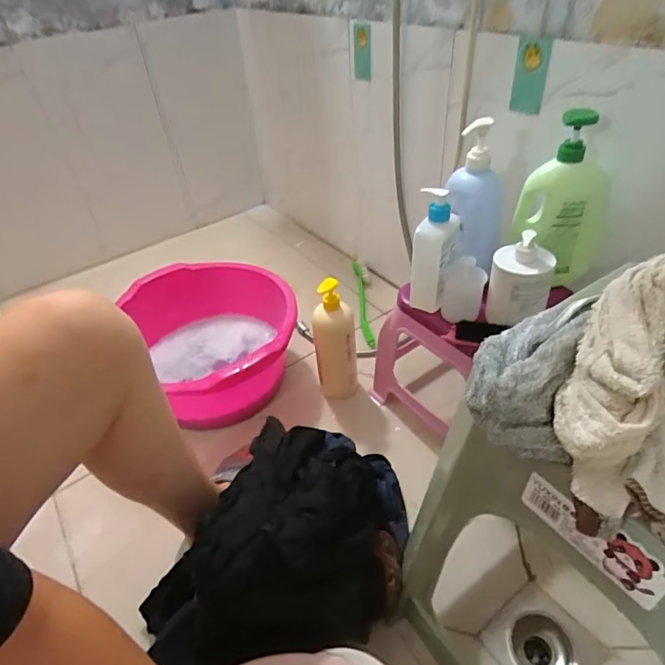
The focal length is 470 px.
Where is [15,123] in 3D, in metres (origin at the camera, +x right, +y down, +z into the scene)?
(-0.877, -0.579, 1.289)

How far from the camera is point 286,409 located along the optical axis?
1011 mm

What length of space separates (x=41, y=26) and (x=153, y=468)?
126.6cm

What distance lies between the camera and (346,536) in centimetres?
53.8

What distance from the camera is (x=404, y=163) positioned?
110.8cm

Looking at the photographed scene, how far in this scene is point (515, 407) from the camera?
0.28 m

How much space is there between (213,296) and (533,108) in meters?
0.72

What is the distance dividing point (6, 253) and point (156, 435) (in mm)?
1165

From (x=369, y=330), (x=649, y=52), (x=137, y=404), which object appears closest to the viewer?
(x=137, y=404)

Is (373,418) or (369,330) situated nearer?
(373,418)

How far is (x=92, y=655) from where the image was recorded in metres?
0.33

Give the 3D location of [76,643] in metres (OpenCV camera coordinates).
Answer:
(-0.180, 0.219, 0.328)

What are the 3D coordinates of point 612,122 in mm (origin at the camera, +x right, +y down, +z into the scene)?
(391, -292, 649)

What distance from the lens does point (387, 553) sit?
58.8 cm

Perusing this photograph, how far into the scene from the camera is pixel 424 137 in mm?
1013

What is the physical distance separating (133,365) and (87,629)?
0.22m

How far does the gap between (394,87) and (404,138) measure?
14.7 cm

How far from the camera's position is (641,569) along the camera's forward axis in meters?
0.27

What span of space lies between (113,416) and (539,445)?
1.275 ft

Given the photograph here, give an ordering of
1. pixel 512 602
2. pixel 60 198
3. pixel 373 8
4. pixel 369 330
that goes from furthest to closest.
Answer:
pixel 60 198 > pixel 369 330 > pixel 373 8 > pixel 512 602

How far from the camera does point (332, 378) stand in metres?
0.97

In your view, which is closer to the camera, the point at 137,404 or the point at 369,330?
the point at 137,404

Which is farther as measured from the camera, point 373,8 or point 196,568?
point 373,8
